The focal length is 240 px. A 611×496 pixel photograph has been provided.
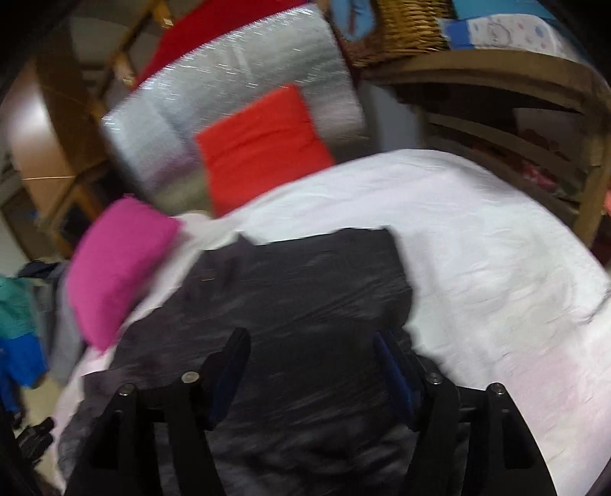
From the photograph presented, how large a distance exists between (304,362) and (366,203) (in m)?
0.30

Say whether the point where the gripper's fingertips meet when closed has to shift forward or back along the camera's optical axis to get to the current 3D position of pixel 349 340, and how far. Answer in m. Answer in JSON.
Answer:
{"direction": "forward", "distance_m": 0.057}

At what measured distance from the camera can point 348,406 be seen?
0.475ft

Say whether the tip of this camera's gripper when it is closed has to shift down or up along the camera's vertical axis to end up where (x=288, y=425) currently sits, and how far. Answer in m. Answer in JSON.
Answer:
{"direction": "down", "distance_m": 0.083}

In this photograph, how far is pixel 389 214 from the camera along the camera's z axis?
34.6 cm

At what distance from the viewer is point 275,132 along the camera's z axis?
0.62 metres

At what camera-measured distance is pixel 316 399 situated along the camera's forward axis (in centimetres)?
15.8

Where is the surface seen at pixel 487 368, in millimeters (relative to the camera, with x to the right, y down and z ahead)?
(160, 91, 150)

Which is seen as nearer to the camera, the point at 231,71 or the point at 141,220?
the point at 141,220

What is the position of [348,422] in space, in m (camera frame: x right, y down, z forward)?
(0.028, 0.108, 0.135)

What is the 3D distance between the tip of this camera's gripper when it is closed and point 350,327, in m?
0.08

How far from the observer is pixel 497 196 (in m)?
0.29

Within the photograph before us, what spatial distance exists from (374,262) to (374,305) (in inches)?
2.00

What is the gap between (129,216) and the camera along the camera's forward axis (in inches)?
16.61

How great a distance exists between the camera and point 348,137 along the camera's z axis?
0.78 metres

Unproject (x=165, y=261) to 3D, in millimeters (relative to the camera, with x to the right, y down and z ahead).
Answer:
(-338, -12, 482)

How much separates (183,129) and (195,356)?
0.84 m

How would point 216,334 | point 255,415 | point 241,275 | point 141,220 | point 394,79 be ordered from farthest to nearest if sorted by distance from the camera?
point 394,79, point 141,220, point 241,275, point 216,334, point 255,415

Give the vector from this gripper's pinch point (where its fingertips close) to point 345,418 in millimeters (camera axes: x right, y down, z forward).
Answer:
(24, 69, 9)

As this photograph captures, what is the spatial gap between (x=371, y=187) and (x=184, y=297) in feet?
1.27

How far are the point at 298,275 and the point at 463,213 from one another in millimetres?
260

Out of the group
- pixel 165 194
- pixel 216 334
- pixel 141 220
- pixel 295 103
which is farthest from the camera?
pixel 165 194

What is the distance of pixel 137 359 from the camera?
255 millimetres

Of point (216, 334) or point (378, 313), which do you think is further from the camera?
point (216, 334)

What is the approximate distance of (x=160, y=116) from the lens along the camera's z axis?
0.61 metres

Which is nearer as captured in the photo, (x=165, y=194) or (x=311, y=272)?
(x=311, y=272)

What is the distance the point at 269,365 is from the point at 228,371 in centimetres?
12.2
